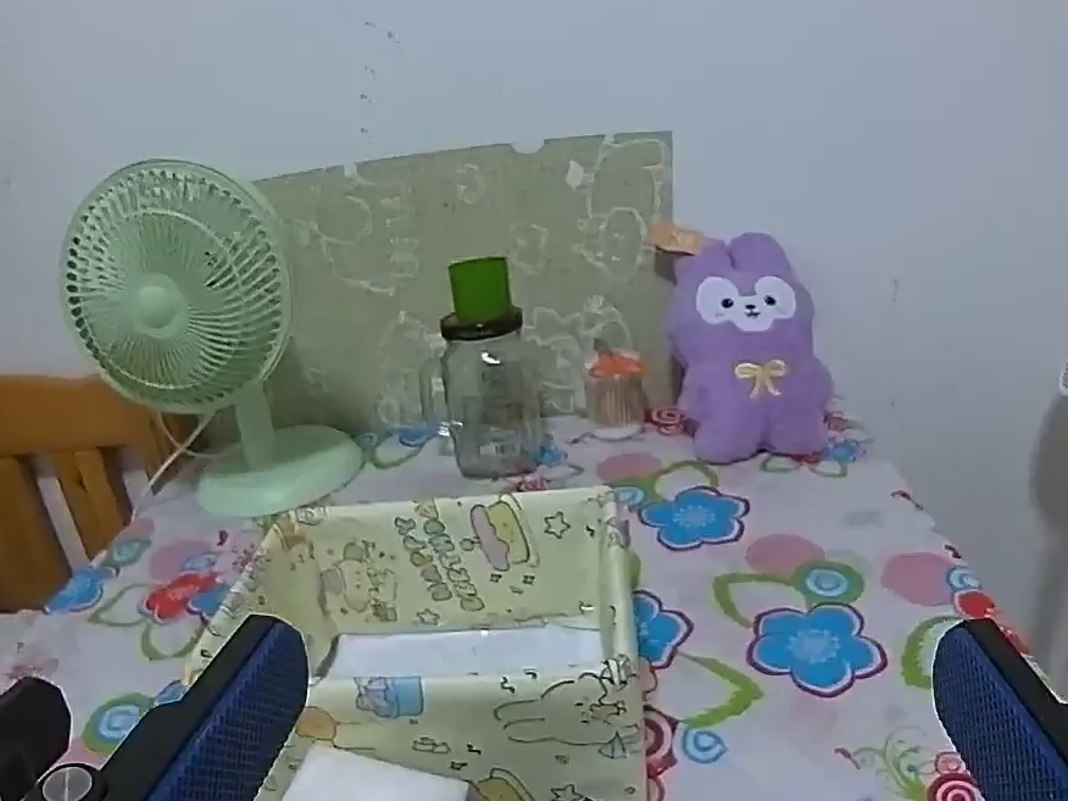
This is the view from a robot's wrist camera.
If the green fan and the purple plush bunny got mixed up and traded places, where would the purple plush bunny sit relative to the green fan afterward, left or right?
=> left
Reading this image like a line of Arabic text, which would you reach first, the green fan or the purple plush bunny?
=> the purple plush bunny
